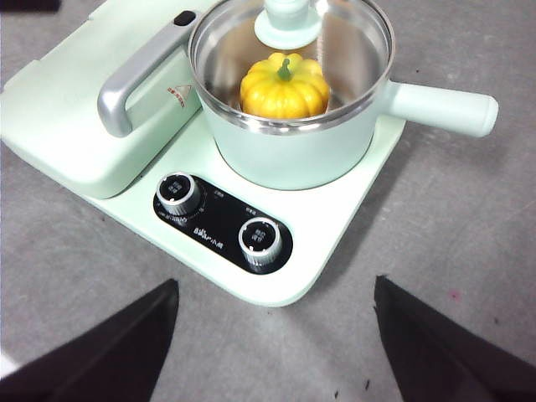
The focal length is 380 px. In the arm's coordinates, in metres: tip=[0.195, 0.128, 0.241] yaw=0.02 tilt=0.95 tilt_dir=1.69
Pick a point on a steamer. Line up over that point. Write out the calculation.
Steamer: at (293, 155)
Where the gripper would land: (308, 384)
Error right in the picture ≈ 0.000 m
Error up in the picture ≈ 0.141 m
Picture right, in the arm's axes = (cos(yaw), sin(yaw)) = (cos(0.02), sin(0.02)) = (1.000, 0.020)
Picture up, in the arm's axes = (-sin(yaw), cos(yaw)) = (-0.020, 1.000)
Move = error right · picture right + error up · picture up = 0.000 · (1.000, 0.020) + 0.141 · (-0.020, 1.000) = (-0.003, 0.141) m
Goal = tip + move = (0.195, 0.128) + (-0.003, 0.141) = (0.192, 0.269) m
Distance to move = √((-0.003)² + 0.141²) = 0.141 m
Already lined up (within 0.02 m)? 0.141 ≥ 0.02, so no
